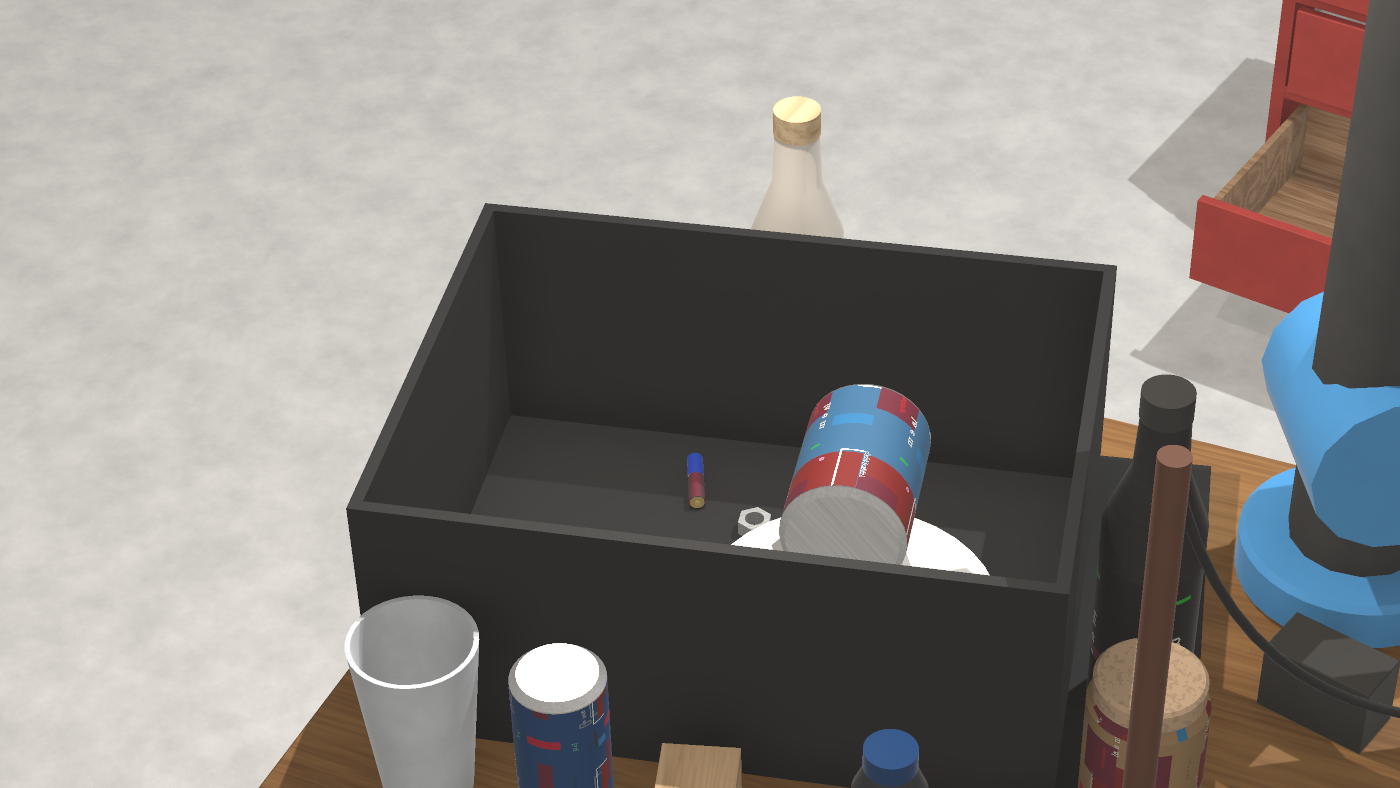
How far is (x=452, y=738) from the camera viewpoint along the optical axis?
1563 mm

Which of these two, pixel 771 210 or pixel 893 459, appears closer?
pixel 893 459

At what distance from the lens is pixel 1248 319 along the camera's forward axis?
3189mm

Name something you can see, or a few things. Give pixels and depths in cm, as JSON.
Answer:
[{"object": "nut", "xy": [751, 519], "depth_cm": 178.5}, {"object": "cup", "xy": [423, 715], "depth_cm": 153.9}]

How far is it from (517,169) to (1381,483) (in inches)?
77.52

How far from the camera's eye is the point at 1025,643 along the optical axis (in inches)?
59.60

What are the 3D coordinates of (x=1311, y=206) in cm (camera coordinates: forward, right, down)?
(311.8, 68.1, -20.9)

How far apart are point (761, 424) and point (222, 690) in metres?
1.085

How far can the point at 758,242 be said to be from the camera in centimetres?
174.9

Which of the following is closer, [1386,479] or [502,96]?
[1386,479]

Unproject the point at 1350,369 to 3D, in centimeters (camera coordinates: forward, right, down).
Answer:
(160.4, 37.3, -1.4)

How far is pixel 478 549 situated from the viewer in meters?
1.552

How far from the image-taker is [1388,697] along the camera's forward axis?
1625mm

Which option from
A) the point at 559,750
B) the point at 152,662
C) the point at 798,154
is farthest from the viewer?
the point at 152,662

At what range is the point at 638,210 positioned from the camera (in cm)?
338.5

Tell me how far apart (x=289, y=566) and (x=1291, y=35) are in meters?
1.221

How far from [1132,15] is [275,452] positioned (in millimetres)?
1354

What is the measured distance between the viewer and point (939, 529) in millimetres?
1745
